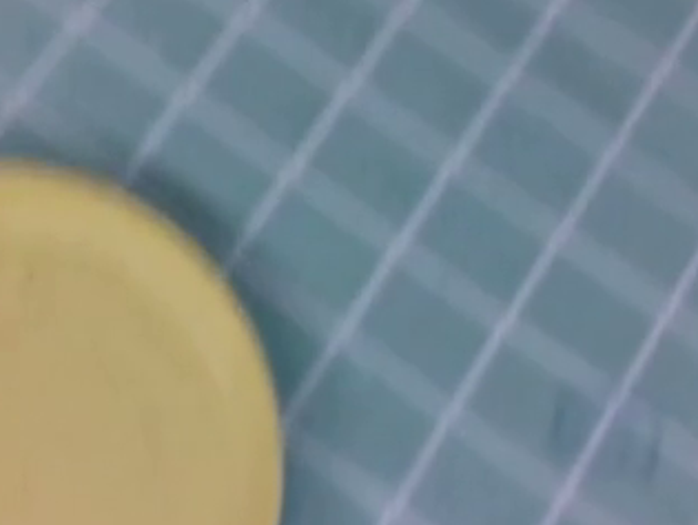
### Depth estimate for point (191, 251), please.
Estimated at 46.4cm.

### If I drew a straight line from point (182, 377) to point (69, 187), how long would it be?
7.7cm or so.

### Can you tell how far point (69, 187) is from the camera?
I'd say 45.9cm.

### is point (182, 377) closer than 60cm to the camera
(yes/no)
yes

